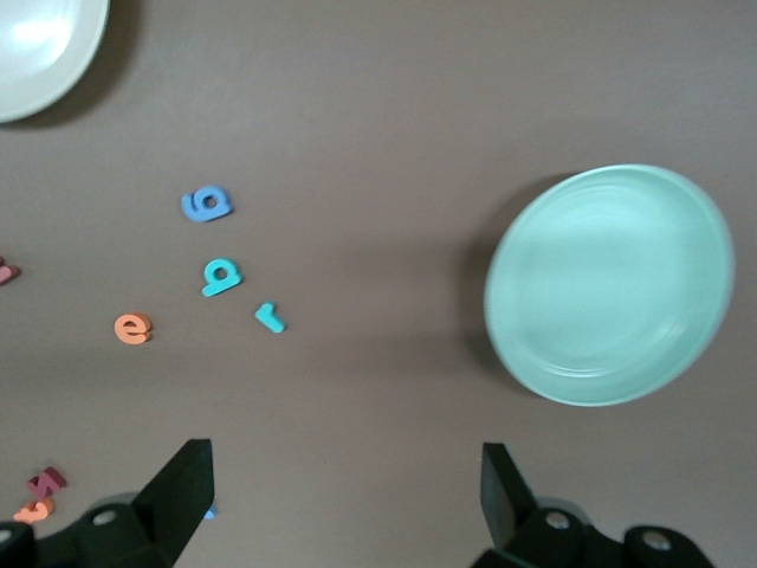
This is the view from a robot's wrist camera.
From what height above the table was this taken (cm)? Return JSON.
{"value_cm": 37}
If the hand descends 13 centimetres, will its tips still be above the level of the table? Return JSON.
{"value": true}
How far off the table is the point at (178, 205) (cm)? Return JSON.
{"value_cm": 0}
